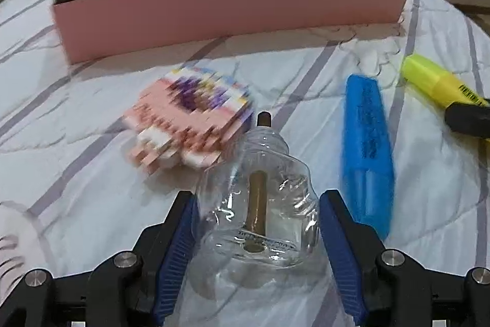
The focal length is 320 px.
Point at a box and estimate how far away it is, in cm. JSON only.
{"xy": [122, 11], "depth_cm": 17.7}
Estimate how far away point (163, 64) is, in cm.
19.0
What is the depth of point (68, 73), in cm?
17.7
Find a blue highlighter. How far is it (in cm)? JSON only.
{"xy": [366, 142], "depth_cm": 14.8}
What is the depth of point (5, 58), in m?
0.182
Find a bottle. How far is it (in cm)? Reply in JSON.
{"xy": [258, 204], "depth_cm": 11.0}
